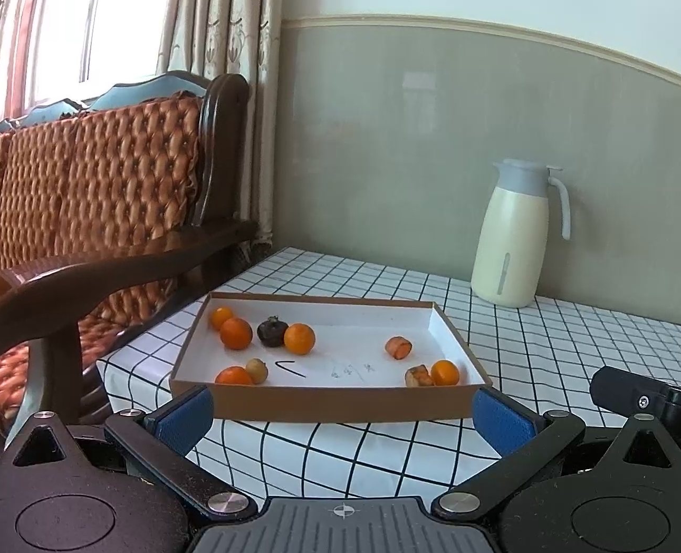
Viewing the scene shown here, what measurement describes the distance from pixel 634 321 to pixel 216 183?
951mm

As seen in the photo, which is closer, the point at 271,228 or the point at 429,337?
the point at 429,337

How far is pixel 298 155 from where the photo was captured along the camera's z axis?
2.941ft

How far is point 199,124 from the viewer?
29.93 inches

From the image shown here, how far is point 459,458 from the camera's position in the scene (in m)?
0.34

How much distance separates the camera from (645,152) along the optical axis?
633mm

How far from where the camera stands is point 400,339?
0.50 meters

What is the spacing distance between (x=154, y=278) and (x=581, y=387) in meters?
0.66

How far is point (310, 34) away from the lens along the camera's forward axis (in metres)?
0.80

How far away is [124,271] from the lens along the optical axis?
1.694 feet

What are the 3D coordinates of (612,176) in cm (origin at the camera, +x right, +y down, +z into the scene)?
(57.8, -22.1, 67.7)

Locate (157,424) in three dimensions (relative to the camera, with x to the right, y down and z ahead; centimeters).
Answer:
(-4.9, 3.9, 9.3)

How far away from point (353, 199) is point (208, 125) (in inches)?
14.17

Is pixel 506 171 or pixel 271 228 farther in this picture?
pixel 271 228

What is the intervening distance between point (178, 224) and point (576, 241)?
848 millimetres

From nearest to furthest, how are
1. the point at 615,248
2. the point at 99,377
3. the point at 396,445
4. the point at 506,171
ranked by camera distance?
the point at 396,445
the point at 99,377
the point at 506,171
the point at 615,248

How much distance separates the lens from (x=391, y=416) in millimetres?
384

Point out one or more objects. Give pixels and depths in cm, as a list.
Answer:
- mangosteen (272, 332): 49.8 cm
- small tan fruit (256, 370): 41.8 cm
- orange (445, 373): 43.8 cm
